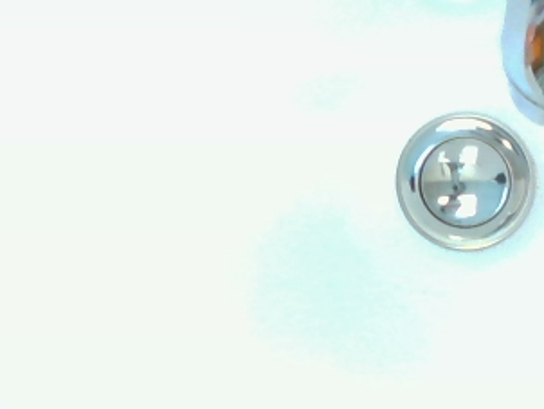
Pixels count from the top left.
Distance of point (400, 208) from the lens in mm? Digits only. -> 529
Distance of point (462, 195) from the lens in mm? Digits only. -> 519
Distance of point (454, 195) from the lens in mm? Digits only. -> 519
